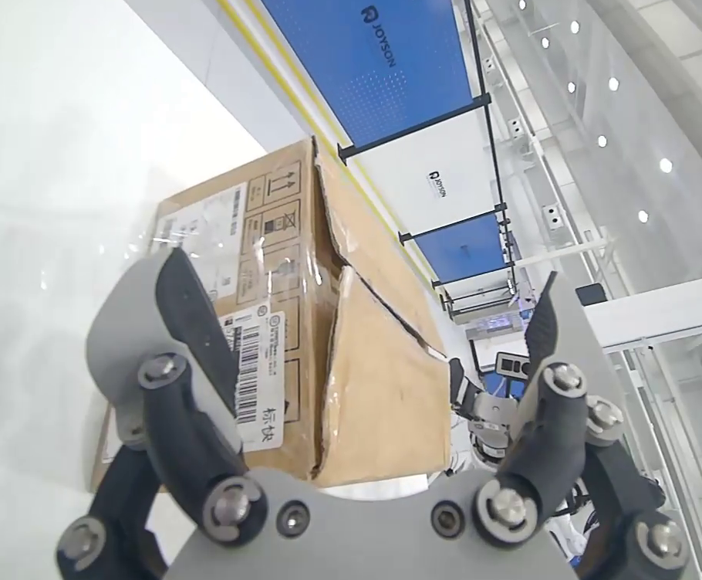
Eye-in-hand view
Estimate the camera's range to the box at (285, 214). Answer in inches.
10.1 inches

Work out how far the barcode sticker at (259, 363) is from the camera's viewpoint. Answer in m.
0.220 meters

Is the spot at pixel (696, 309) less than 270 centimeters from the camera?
No

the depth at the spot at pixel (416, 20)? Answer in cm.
187.9 centimeters

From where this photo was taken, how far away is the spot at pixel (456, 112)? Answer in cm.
239.7 centimeters

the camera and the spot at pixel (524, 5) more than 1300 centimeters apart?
No

